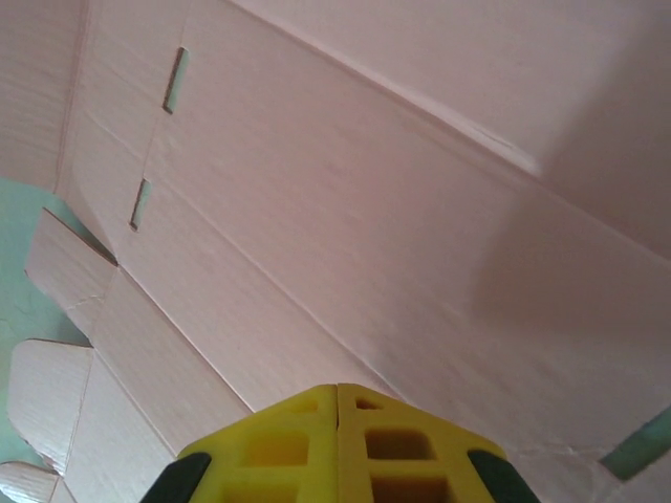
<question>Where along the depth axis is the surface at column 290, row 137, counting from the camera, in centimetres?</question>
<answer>10.7 centimetres</answer>
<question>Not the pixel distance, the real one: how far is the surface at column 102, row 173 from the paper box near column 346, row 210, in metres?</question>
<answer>0.107 metres</answer>
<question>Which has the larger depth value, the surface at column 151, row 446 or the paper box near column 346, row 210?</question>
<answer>The surface at column 151, row 446</answer>
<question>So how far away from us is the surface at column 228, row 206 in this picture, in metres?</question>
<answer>0.123 metres</answer>
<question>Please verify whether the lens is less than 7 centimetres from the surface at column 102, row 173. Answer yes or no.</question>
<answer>No</answer>
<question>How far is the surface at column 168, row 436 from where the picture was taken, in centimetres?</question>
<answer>15.8 centimetres</answer>
